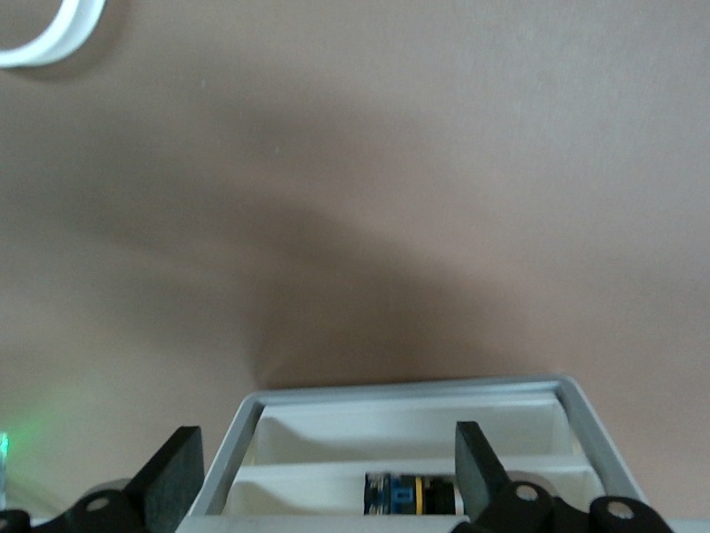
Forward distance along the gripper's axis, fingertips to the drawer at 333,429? Roughly 0.20m.
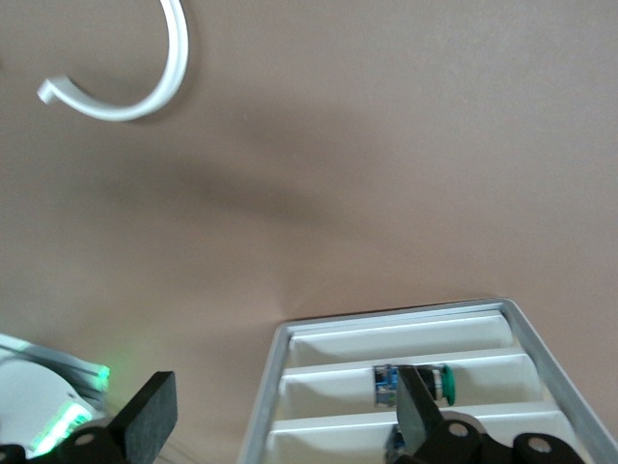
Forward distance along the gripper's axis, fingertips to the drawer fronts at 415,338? Roughly 0.27m.
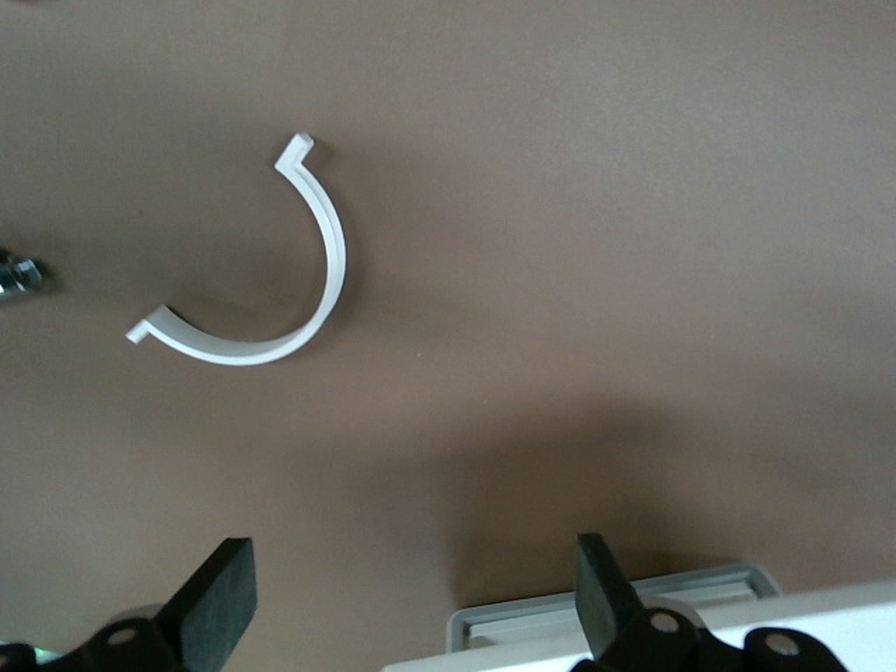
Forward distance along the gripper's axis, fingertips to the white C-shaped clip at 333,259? Roughly 0.21m.
